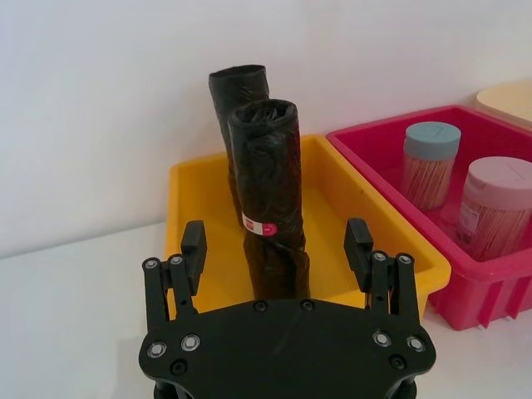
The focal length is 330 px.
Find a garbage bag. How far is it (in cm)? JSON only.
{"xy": [263, 126], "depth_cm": 17.9}
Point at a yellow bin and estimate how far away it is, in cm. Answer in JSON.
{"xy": [337, 194], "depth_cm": 34.5}
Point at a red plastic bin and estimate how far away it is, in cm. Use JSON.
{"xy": [492, 290], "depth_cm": 21.7}
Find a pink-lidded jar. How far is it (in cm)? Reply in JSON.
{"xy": [495, 209], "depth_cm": 24.7}
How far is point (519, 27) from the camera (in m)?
0.406
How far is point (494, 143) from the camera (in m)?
0.355
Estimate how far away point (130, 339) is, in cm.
27.4
